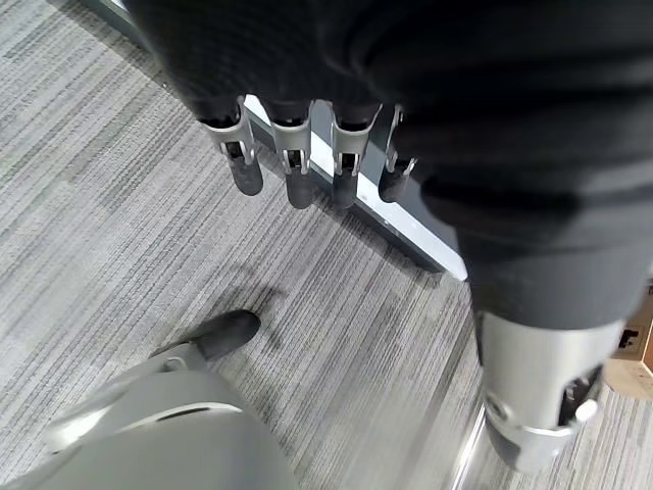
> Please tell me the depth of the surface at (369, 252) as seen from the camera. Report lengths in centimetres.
63.4 centimetres
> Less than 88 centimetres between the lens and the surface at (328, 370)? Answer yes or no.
yes
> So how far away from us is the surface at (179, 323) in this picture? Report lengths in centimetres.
52.9 centimetres
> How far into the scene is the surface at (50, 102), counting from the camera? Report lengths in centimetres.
50.5 centimetres
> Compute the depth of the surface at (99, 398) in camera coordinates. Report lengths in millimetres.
264 millimetres
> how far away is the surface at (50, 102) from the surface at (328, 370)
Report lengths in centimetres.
63.8 centimetres
